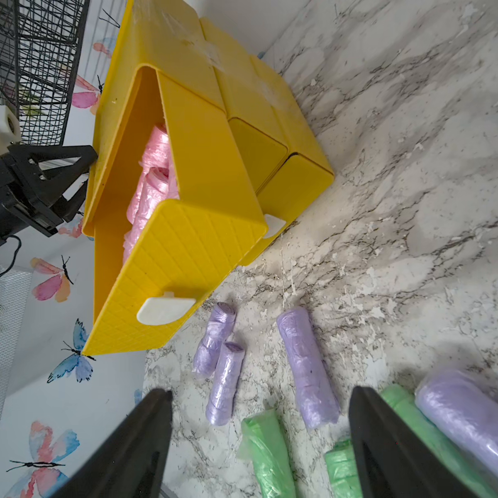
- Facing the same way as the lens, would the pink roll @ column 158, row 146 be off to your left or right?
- Left
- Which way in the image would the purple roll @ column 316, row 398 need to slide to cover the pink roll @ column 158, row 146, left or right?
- Left
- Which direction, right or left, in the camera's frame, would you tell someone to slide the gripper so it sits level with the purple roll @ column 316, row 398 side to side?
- Right
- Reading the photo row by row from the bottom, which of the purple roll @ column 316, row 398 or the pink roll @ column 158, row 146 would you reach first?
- The purple roll
